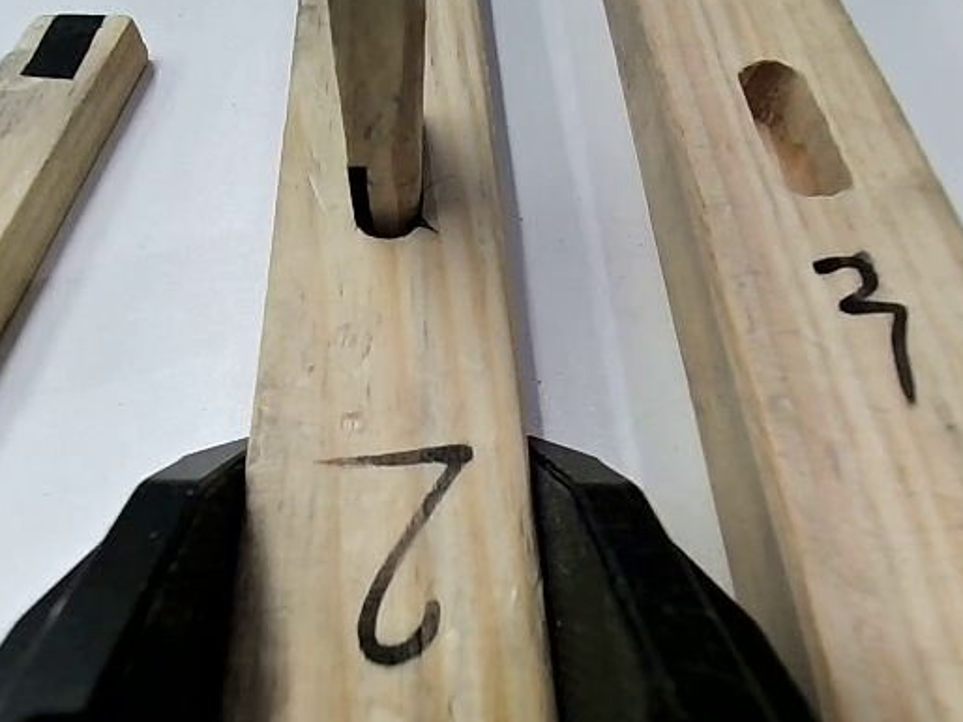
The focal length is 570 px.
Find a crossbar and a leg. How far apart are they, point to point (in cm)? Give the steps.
Crossbar: at (375, 47), depth ≈ 6.8 cm
Leg: at (403, 387), depth ≈ 8.7 cm
Difference across the image ≈ 4.0 cm
Depth difference = 8.7 - 6.8 = 1.9 cm
Distance = √(difference across the image² + depth difference²) = √(4.0² + 1.9²) = 4.4 cm
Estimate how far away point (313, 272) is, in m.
0.096
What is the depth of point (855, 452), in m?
0.083
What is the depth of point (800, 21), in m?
0.126
